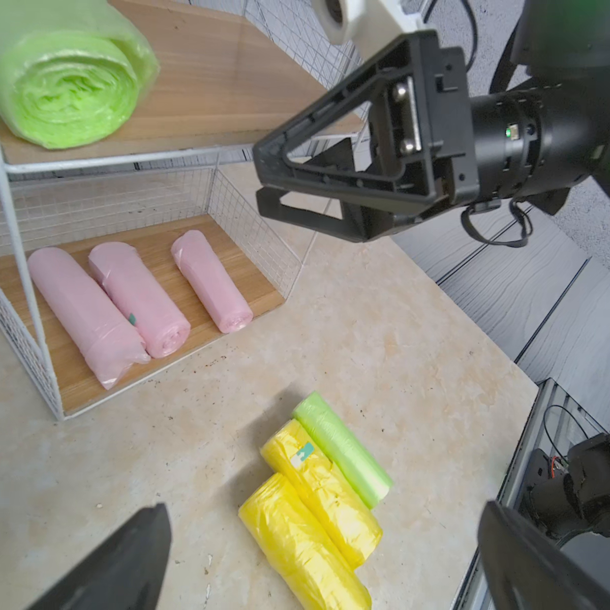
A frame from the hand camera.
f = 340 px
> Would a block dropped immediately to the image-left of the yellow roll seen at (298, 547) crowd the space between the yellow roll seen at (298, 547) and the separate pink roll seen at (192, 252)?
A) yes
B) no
A
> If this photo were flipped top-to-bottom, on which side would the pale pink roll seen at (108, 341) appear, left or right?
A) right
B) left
B
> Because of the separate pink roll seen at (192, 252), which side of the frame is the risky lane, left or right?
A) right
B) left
B
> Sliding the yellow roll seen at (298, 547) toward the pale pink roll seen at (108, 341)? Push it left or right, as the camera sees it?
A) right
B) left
B
